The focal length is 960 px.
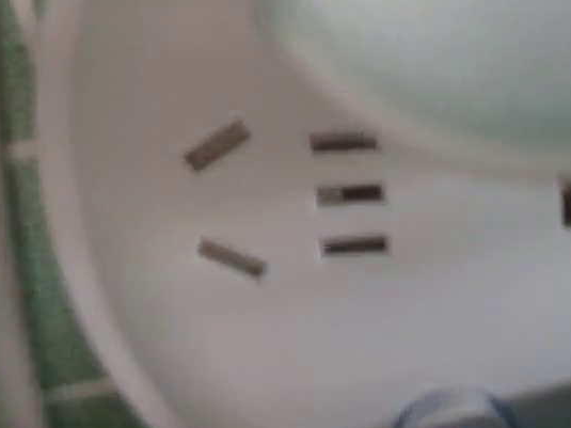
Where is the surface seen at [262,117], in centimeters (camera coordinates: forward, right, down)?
(10.7, -0.3, -1.1)

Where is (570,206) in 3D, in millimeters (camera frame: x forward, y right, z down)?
(109, 33, -1)

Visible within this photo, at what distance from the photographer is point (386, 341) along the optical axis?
0.11 m

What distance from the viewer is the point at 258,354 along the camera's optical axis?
116 mm

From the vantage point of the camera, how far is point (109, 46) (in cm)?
10.6

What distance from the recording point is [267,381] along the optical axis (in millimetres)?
117

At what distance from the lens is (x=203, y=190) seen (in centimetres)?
11.0

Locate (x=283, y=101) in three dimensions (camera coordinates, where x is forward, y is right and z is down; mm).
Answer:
(106, 0, -12)

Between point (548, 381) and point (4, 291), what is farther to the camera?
point (4, 291)

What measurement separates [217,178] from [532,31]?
0.125 ft

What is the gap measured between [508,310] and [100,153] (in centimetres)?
5.0

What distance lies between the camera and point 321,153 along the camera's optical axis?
107 millimetres

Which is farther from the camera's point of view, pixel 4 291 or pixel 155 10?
pixel 4 291

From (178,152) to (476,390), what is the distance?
0.148 ft

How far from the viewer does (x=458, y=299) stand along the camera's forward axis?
0.11 m

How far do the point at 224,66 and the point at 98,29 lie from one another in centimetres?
1.4

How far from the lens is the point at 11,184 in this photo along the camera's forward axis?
0.466ft

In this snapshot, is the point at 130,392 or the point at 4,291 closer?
the point at 130,392

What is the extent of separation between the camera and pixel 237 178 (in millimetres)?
109

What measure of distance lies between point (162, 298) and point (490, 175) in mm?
40

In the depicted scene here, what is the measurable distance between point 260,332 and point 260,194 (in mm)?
17
